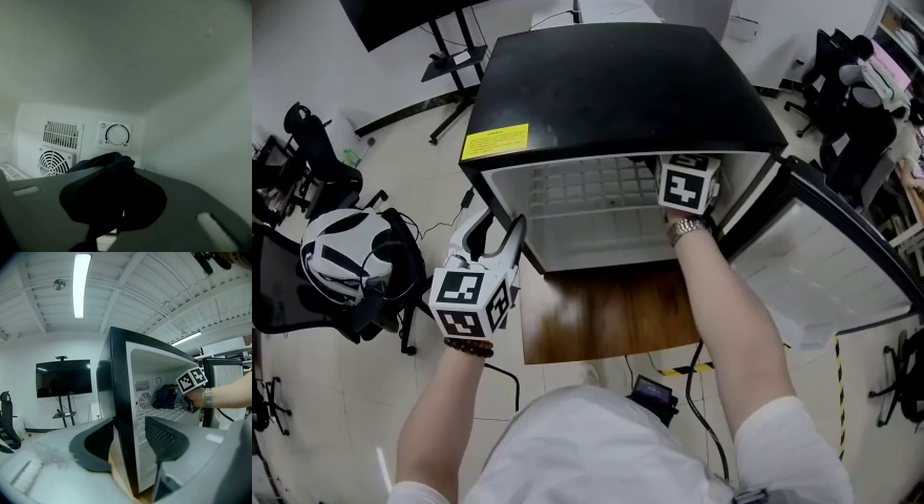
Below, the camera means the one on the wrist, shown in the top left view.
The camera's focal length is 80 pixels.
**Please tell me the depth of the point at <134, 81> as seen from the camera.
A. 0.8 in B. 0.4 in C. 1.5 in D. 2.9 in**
D. 2.9 in

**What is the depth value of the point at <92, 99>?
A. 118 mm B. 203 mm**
A. 118 mm

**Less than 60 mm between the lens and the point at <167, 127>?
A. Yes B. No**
B. No

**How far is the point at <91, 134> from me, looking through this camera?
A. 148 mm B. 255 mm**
A. 148 mm

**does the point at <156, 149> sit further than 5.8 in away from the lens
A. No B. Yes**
A. No

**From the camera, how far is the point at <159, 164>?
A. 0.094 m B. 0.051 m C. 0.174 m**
A. 0.094 m

